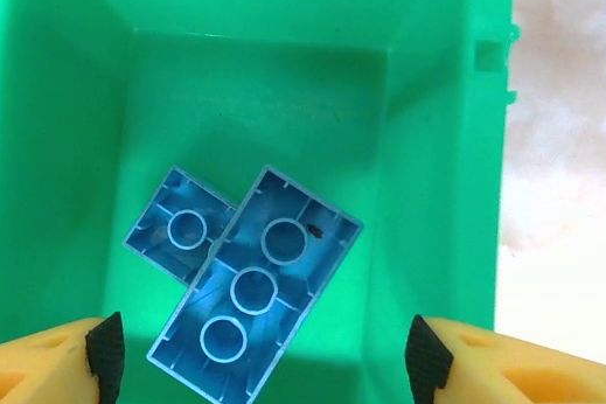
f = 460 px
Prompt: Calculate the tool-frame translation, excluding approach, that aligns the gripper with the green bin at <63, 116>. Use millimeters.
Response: It's 57 mm to the left and 29 mm up.

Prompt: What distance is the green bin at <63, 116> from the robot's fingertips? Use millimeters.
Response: 85 mm from the fingertips.

